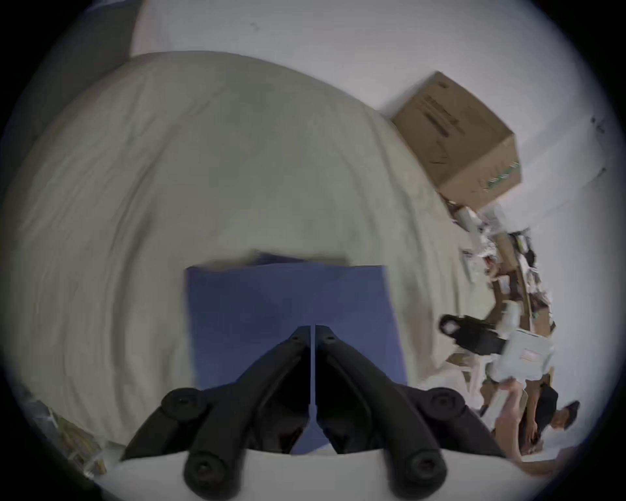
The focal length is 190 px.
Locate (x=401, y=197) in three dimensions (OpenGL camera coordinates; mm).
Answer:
(227, 138, -429)

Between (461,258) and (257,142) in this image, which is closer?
(257,142)

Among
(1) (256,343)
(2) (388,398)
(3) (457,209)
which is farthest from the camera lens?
(3) (457,209)

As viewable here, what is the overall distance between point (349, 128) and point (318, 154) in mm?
260

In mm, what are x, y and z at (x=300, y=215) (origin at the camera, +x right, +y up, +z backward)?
(-17, 48, -246)

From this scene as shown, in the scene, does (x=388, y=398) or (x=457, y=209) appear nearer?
(x=388, y=398)

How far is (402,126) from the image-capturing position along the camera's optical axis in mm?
843

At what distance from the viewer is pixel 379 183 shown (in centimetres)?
40.0

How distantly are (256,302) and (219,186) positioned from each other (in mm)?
148

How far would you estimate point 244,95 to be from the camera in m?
0.32

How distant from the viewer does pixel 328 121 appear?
0.43 meters

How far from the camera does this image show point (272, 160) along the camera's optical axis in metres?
0.26

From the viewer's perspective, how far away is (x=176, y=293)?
140mm

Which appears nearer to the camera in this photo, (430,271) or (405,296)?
(405,296)

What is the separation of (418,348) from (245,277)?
0.30 m

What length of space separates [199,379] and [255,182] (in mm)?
237

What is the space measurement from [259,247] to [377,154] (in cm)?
46.5

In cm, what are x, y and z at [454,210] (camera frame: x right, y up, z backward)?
(73.9, 21.5, -77.0)

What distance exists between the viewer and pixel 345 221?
284 millimetres

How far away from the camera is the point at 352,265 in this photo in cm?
25.5

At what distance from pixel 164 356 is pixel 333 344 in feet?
0.50

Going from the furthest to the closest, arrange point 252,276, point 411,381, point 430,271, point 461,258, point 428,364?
point 461,258 > point 430,271 > point 428,364 > point 411,381 > point 252,276

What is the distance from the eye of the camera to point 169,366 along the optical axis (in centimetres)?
10.9
